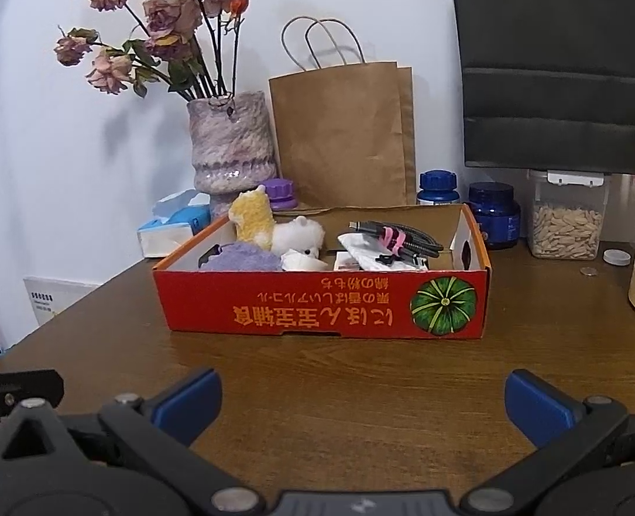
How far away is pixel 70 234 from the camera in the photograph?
989 millimetres

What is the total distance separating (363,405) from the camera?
30.8 centimetres

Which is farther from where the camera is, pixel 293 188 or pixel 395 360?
pixel 293 188

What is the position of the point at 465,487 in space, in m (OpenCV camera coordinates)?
(0.085, 0.136, 0.221)

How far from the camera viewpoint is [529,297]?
1.416 ft

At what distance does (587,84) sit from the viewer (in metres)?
0.418

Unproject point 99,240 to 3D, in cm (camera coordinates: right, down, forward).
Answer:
(-52.7, -4.5, 95.6)

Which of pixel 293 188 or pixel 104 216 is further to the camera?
pixel 104 216

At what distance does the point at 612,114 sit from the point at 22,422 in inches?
22.71

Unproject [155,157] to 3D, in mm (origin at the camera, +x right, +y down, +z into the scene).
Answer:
(-327, -200, 812)

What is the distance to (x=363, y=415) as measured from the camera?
0.977 ft

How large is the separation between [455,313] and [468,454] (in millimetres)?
142

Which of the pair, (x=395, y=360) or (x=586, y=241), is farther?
(x=586, y=241)

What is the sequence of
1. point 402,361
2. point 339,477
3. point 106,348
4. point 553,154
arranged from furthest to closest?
point 553,154
point 106,348
point 402,361
point 339,477

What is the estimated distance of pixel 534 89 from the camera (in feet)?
1.468

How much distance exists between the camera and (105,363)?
395mm

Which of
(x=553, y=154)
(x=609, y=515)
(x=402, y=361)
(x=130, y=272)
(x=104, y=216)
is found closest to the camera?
(x=609, y=515)

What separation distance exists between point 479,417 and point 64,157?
102.9cm

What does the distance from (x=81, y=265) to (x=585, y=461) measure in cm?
116.3

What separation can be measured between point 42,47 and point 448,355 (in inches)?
43.62

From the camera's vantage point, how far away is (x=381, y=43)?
23.39 inches

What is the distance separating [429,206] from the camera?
1.811 ft

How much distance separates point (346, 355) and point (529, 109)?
0.360 m
